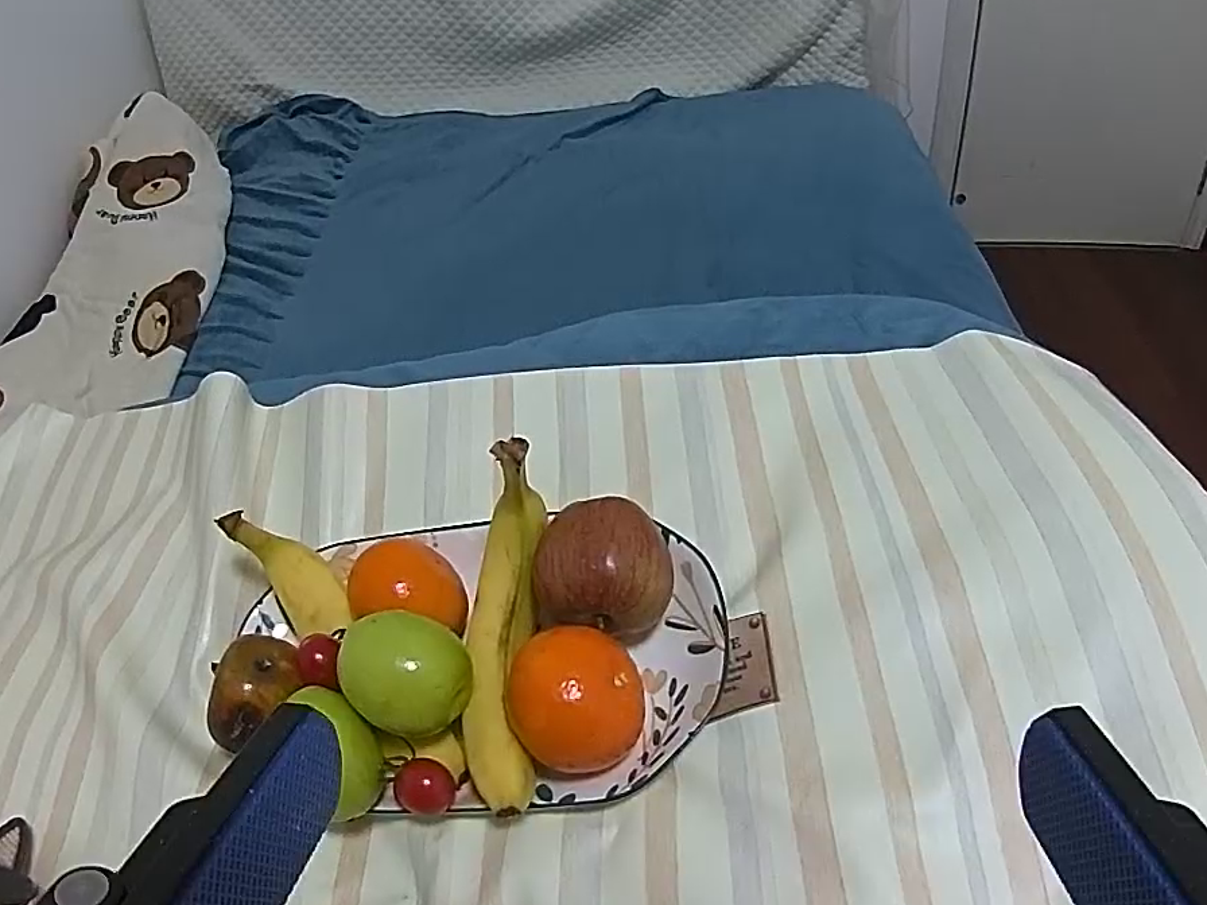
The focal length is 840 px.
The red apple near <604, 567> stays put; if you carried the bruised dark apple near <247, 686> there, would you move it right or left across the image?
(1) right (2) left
(1)
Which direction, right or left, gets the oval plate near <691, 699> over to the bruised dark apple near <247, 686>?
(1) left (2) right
(1)
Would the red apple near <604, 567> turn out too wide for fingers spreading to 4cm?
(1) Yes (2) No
(1)
